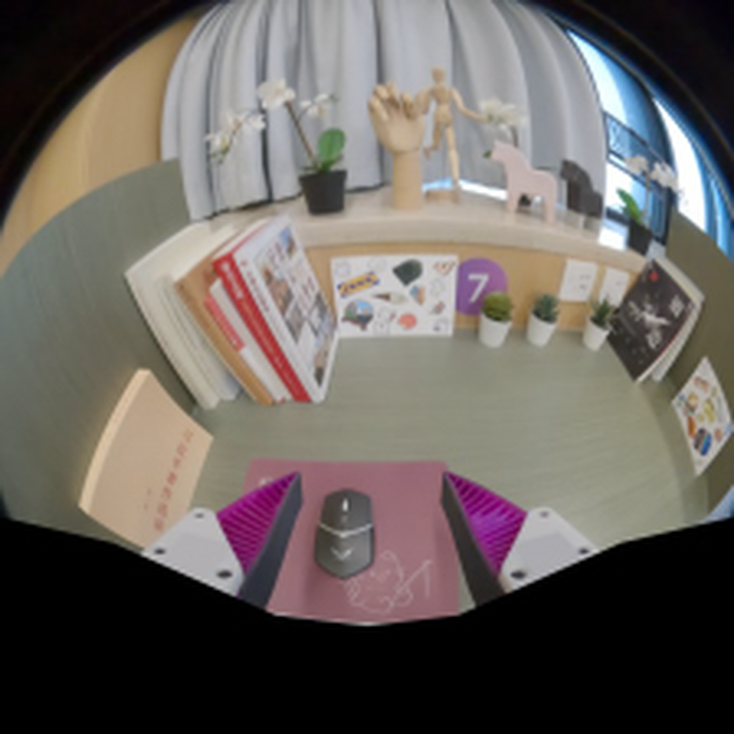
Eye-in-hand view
Estimate how far pixel [237, 345] lies from pixel [316, 571] in the physical scene. (Unit: inches)
12 inches.
Depth reading at pixel [237, 345] in inches?
14 inches.
What's the depth to pixel [250, 480] in inches?
13 inches.
At what distance from the camera does pixel [358, 178] appear in inches?
23 inches.
What's the range from the camera to pixel [424, 342] in inches?
20 inches.
Pixel [365, 201] closer than pixel [316, 571]? (yes/no)
No.
Please estimate how far pixel [358, 178] lies from pixel [424, 342]. (Unit: inches)
17 inches.
